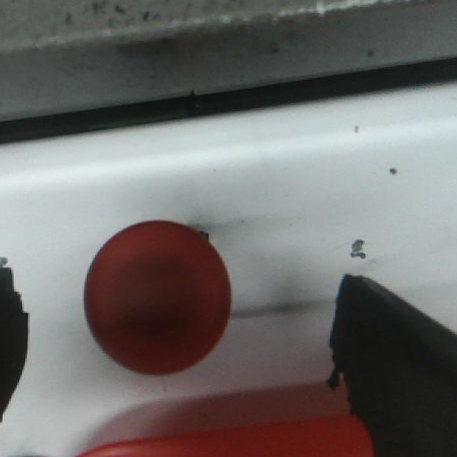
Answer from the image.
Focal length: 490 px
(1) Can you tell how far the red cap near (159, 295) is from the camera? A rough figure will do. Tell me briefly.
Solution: The red cap near (159, 295) appears at a camera distance of 13 cm.
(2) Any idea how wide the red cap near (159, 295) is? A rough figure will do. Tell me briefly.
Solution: The real-world width of the red cap near (159, 295) is close to 4 cm.
